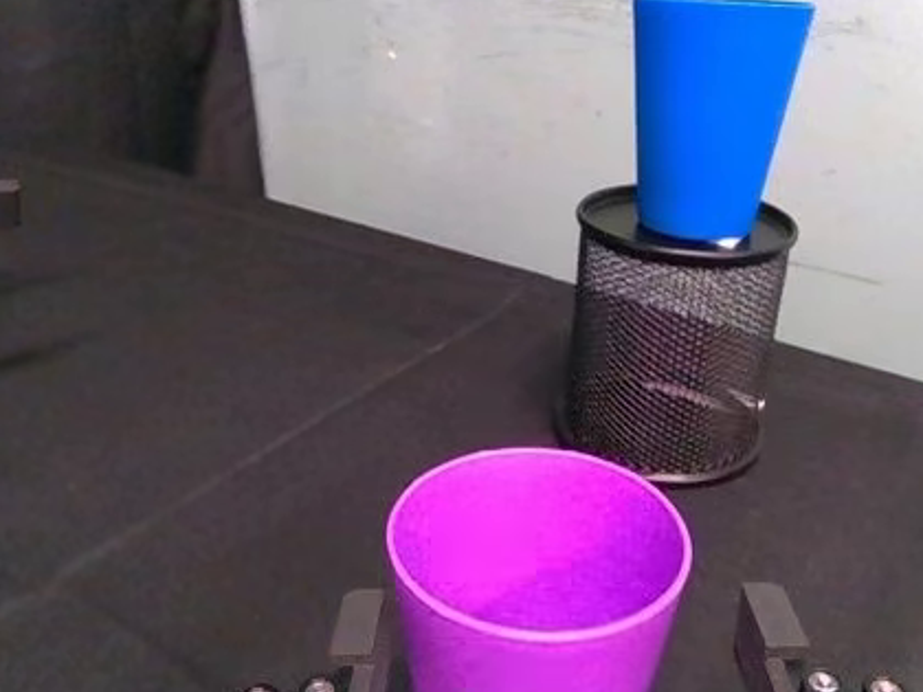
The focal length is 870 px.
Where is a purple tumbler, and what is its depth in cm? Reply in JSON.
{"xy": [537, 635], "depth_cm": 15.3}
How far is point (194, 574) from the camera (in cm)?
28.2
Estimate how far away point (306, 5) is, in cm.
95.6
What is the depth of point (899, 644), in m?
0.27
